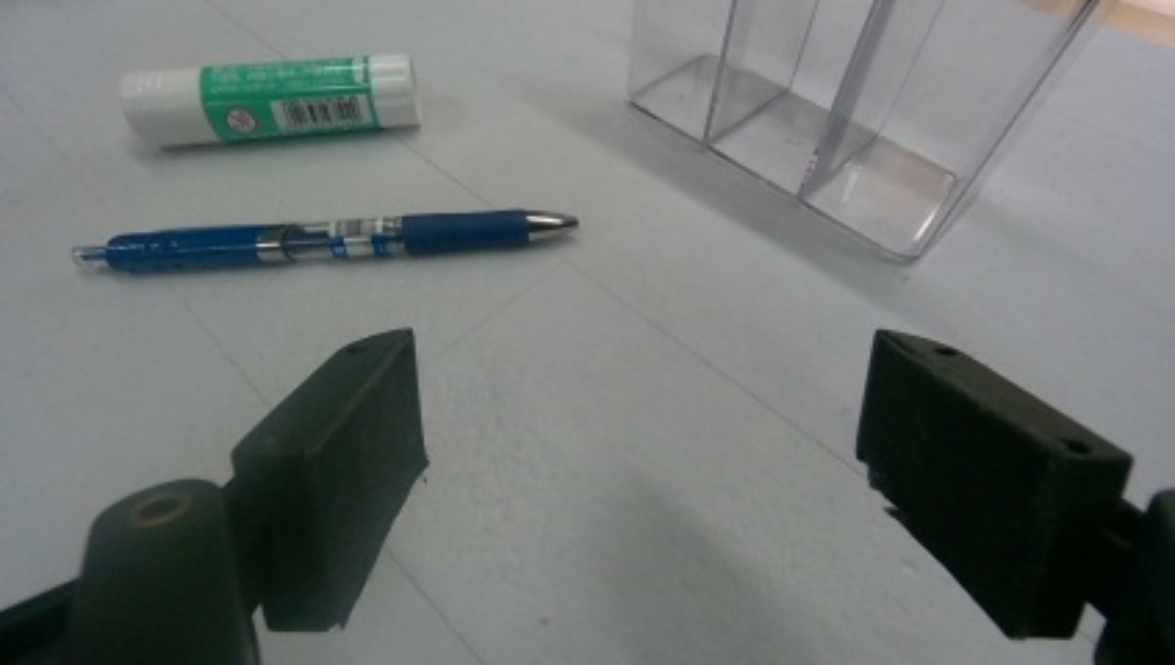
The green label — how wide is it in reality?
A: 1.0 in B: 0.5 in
A: 1.0 in

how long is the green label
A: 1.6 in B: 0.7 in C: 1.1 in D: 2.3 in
D: 2.3 in

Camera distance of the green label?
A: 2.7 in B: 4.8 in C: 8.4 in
C: 8.4 in

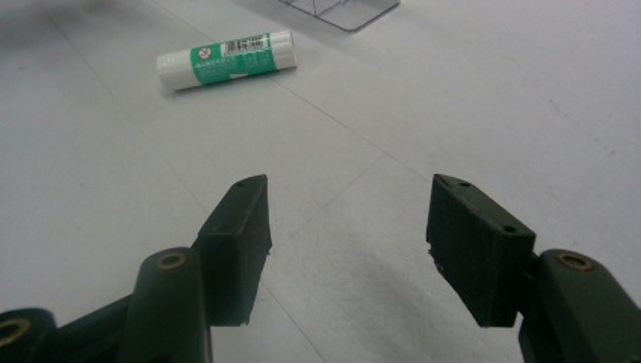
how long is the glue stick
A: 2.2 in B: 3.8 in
B: 3.8 in

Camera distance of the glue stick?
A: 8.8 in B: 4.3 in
A: 8.8 in

